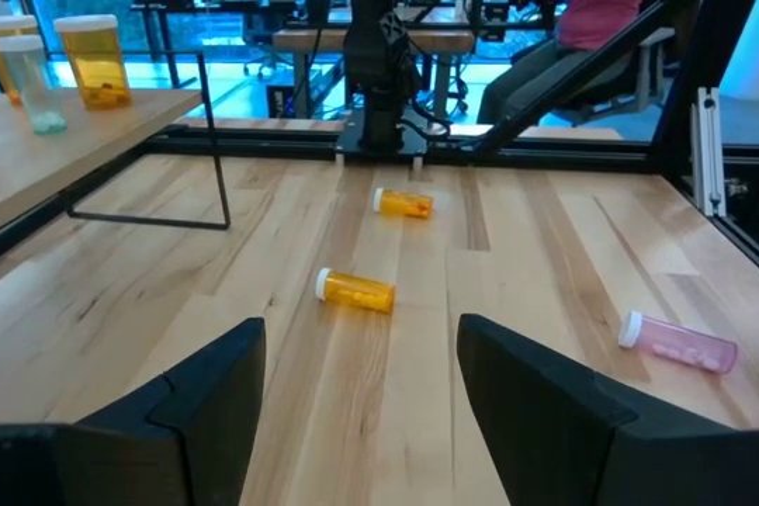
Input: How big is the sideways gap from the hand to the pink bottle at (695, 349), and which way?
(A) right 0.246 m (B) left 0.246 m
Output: A
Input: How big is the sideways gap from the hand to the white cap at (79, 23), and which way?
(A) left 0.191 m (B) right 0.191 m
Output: A
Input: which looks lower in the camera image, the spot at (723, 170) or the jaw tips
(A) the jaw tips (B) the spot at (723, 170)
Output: A
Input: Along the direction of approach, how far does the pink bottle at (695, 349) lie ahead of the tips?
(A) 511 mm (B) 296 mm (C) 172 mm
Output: C
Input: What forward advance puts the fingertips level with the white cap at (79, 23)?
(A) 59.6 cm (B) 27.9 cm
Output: B
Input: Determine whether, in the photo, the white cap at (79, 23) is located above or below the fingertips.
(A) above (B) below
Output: A
